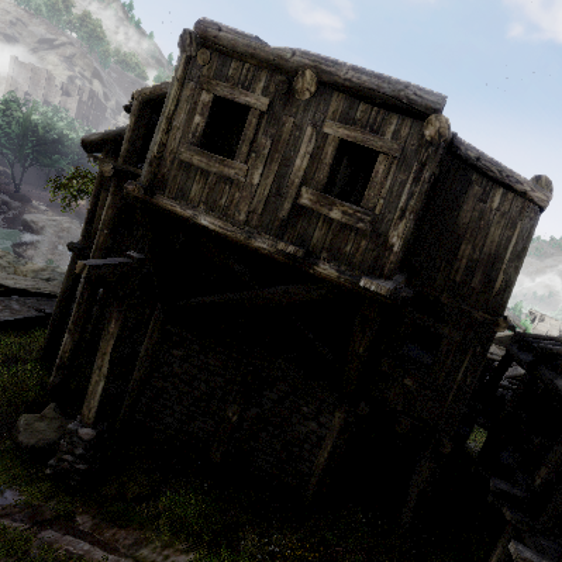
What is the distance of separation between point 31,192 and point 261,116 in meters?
72.5

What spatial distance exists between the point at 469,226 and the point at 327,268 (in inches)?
141

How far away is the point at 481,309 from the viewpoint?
29.6 feet

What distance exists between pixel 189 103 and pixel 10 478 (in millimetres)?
7581

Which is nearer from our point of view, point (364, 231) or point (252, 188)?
point (364, 231)

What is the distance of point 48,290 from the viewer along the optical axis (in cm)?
2545

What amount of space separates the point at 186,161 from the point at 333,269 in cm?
324

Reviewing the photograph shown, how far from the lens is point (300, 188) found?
7850 mm

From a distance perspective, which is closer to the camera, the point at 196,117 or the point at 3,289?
the point at 196,117

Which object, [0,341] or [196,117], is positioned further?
[0,341]

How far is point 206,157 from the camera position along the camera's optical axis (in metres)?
8.32

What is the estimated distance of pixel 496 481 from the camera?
8355mm

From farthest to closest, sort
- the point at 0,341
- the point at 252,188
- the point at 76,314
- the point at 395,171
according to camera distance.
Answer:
the point at 0,341 → the point at 76,314 → the point at 252,188 → the point at 395,171

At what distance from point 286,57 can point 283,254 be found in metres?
3.17

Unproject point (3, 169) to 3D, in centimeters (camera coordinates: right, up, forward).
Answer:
(-4146, 1634, 7682)

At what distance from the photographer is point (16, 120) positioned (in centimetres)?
6172

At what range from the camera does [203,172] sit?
8421mm

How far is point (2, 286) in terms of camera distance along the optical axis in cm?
2380

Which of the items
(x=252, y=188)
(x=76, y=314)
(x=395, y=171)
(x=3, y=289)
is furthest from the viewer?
(x=3, y=289)

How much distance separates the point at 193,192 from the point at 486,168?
18.8ft

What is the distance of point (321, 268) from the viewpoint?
24.9 ft

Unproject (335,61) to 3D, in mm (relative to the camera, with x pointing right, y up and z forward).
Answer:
(962, 3511, 7693)

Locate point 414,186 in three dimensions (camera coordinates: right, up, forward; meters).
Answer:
(2.19, 1.49, 7.21)
